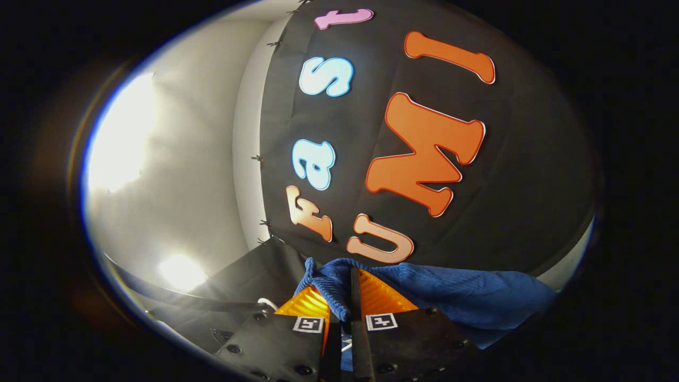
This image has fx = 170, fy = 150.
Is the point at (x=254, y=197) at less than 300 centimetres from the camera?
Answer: yes
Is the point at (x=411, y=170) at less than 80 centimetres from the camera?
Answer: yes
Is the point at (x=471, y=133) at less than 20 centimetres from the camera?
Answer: no
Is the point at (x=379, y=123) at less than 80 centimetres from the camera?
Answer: yes
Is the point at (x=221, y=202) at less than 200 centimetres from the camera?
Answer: yes
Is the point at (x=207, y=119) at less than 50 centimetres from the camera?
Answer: no
